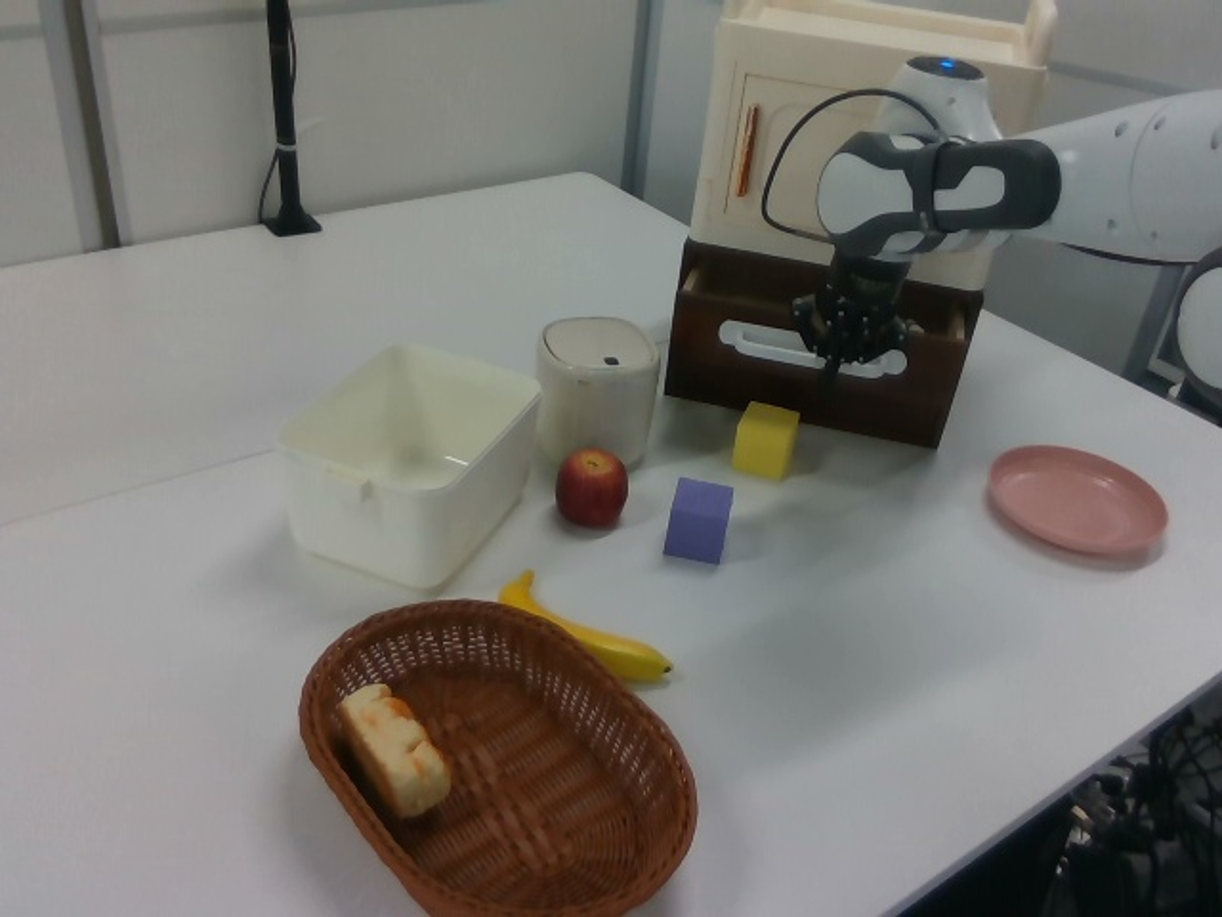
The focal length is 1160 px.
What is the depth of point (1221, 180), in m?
0.69
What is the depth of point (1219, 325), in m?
0.63
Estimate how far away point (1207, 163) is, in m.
0.70
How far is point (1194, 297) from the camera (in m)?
0.66
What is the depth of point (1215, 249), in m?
0.73
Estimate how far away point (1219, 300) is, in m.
0.63
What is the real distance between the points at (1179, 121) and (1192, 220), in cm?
6.4
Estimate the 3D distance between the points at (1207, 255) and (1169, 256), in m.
0.03
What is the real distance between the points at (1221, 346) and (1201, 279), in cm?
4.4
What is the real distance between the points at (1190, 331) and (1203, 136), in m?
0.14
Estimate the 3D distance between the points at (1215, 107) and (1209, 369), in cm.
18.0
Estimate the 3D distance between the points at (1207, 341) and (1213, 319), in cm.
1.2
